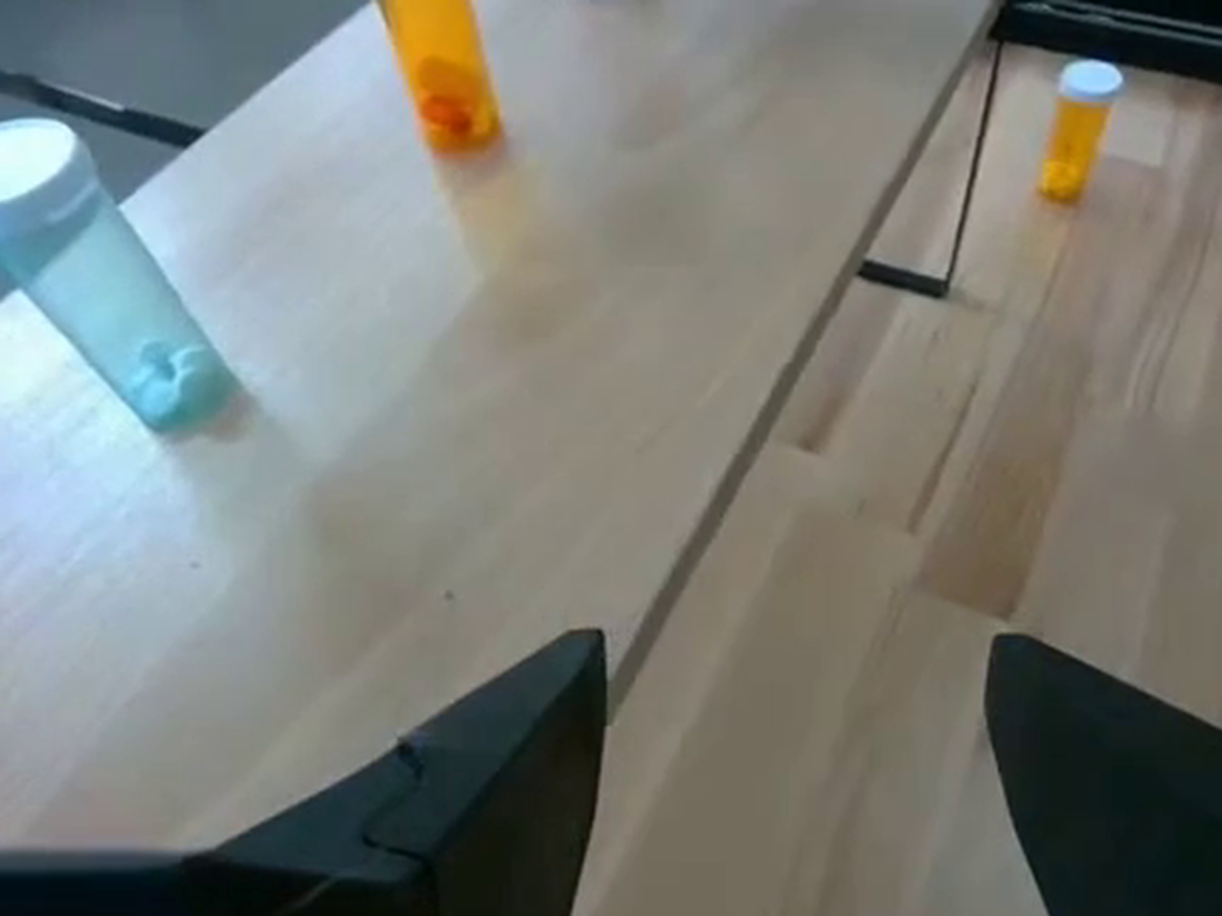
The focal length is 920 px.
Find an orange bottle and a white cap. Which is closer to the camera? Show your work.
Orange bottle: pixel (452, 75), depth ≈ 24.8 cm
White cap: pixel (9, 180), depth ≈ 16.2 cm
Compare the depths: 16.2 < 24.8
Closer: white cap
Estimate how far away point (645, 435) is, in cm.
19.9
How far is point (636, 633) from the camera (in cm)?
17.3
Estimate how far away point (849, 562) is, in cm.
35.0
